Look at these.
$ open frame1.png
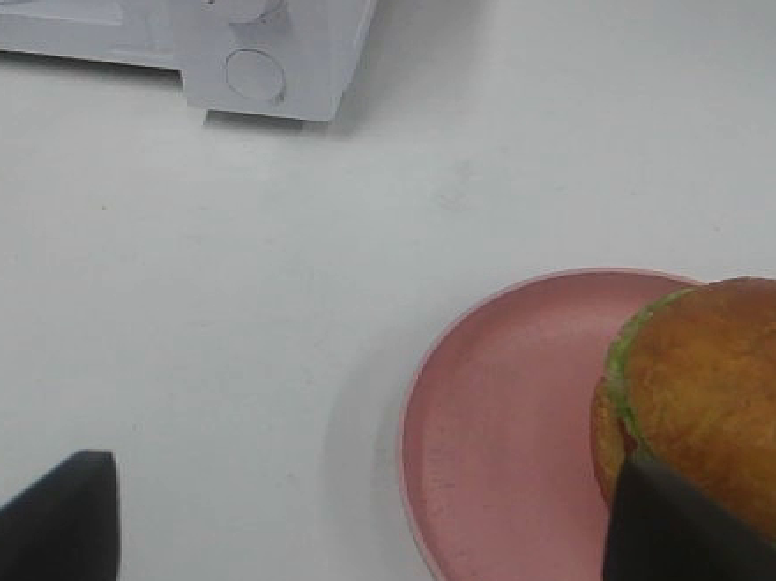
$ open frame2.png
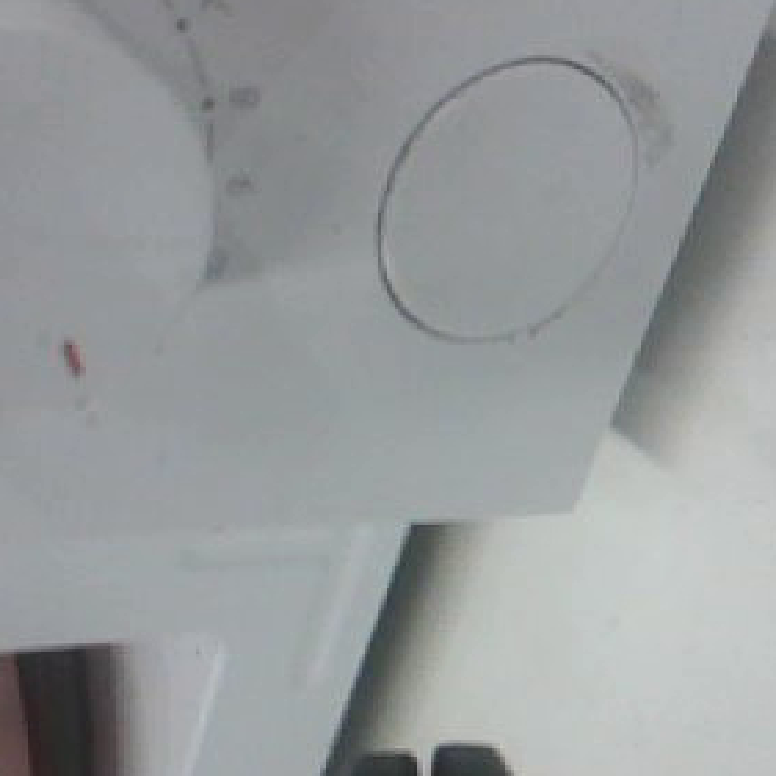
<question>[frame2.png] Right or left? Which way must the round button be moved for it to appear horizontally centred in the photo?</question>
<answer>Left</answer>
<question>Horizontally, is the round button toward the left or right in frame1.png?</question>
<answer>Left</answer>
